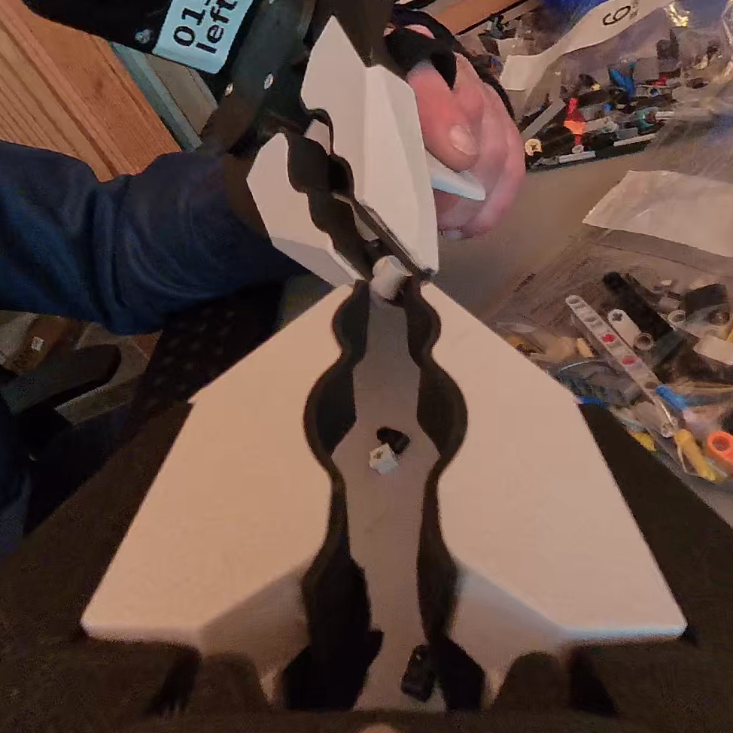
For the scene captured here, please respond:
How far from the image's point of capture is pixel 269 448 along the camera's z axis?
3.41 inches

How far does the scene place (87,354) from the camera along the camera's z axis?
0.759 meters

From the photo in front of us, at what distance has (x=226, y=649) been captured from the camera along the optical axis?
65 millimetres

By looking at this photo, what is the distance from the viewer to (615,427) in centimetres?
9.0

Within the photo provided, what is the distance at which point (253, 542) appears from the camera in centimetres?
7.4

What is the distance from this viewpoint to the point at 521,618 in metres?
0.066

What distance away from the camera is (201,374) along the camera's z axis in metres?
0.374

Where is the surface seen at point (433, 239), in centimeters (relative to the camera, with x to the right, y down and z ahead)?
(1.7, -3.2, 15.0)

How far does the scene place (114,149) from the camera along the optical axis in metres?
0.727

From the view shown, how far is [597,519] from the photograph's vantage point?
0.247 feet

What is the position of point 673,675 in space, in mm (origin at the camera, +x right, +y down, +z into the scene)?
(30, 30, 60)
